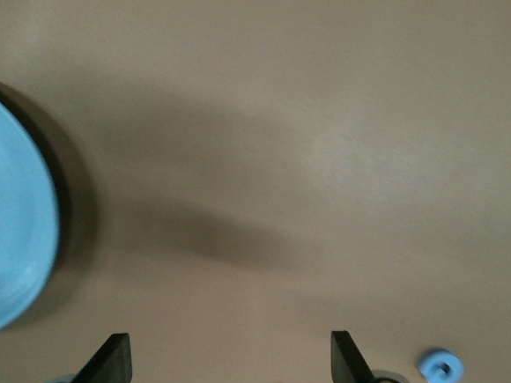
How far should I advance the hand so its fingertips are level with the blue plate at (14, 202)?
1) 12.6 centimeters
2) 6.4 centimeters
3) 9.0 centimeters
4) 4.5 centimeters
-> 3
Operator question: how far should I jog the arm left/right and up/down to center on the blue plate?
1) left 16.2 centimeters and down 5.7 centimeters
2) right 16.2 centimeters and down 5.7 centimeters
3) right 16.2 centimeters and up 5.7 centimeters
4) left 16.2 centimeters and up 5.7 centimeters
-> 4
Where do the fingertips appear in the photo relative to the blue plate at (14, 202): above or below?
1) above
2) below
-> 2
